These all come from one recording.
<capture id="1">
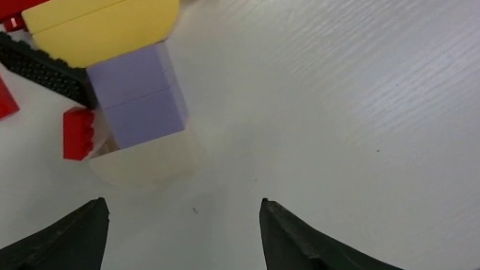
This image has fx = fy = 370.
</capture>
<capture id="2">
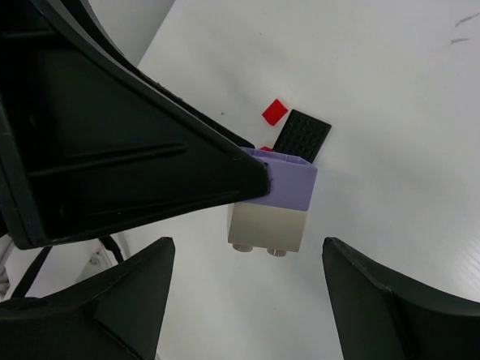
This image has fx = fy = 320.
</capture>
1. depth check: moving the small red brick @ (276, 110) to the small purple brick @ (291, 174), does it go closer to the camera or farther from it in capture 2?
closer
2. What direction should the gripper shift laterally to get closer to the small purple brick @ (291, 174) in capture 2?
right
